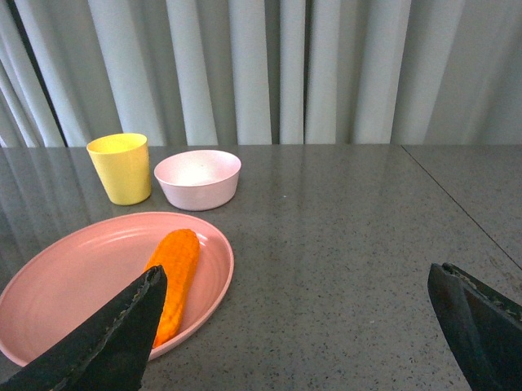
Which direction, left or right, would a camera pan that heads away from the cup?
A) left
B) right
B
Which way should the gripper move sideways to back away from the orange corn, left or right, from the camera's view?
A) right
B) left
A
If objects were handed over in order from the top of the image to the bottom, which of the orange corn or the cup would be handed over last?
A) the orange corn
B) the cup
A
